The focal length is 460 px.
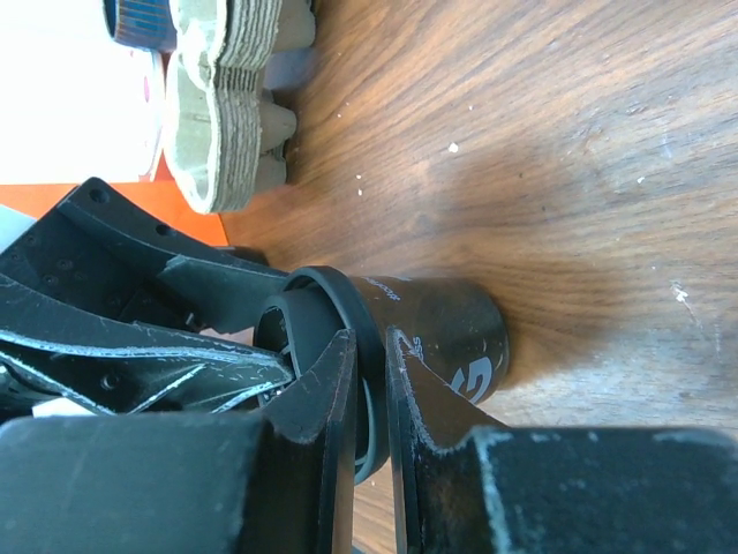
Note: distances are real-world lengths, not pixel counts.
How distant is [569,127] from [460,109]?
0.191 ft

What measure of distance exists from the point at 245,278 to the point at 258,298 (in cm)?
1.3

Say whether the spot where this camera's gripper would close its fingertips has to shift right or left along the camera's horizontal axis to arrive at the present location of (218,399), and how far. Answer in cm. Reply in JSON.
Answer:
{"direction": "left", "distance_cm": 6.8}

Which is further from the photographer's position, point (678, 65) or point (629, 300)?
point (629, 300)

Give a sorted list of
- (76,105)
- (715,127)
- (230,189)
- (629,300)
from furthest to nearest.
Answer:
(76,105) > (230,189) > (629,300) > (715,127)

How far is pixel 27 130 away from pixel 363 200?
72.9 centimetres

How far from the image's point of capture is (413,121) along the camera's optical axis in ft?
0.804

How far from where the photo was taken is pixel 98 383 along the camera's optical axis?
18.5 centimetres

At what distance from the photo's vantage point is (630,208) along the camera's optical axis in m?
0.166

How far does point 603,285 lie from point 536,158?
0.060m

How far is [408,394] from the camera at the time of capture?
3.76 inches

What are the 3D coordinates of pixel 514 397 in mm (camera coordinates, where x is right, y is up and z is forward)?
(67, -55, 222)

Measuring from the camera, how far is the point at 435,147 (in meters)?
0.236

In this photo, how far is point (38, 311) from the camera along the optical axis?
165 millimetres

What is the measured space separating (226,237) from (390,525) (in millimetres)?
336

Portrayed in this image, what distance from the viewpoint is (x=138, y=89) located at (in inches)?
24.46

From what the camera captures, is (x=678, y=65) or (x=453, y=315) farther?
(x=453, y=315)

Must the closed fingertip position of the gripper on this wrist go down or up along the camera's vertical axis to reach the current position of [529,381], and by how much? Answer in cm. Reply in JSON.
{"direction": "down", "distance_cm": 2.8}

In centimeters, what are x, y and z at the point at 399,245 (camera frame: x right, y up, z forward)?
(1.3, 2.3, 27.1)

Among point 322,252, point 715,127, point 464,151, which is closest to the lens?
point 715,127

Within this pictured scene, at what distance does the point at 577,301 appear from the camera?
7.40 inches

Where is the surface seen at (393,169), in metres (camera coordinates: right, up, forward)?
(0.009, 0.067, 0.263)

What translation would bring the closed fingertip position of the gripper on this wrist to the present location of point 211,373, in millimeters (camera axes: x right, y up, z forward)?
(-67, -19, 36)

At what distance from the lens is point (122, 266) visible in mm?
214

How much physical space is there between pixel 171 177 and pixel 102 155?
1.054 feet

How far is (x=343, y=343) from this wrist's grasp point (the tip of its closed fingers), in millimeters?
21

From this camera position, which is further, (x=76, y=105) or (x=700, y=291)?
(x=76, y=105)
